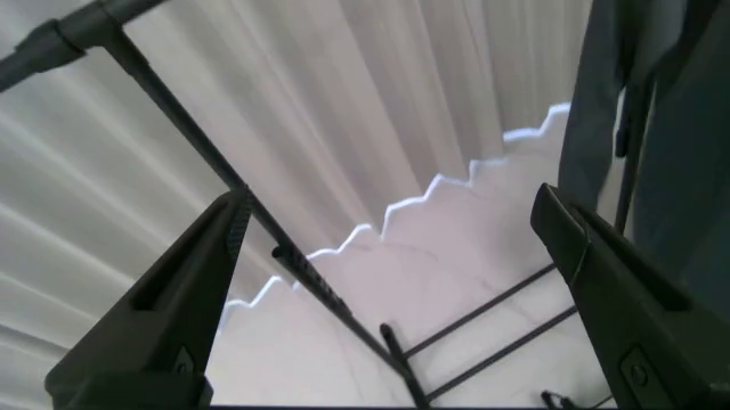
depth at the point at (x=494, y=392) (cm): 102.3
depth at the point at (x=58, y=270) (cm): 115.9
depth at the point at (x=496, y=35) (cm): 123.2
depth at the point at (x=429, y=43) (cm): 116.1
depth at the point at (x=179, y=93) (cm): 100.4
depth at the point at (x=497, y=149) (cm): 152.3
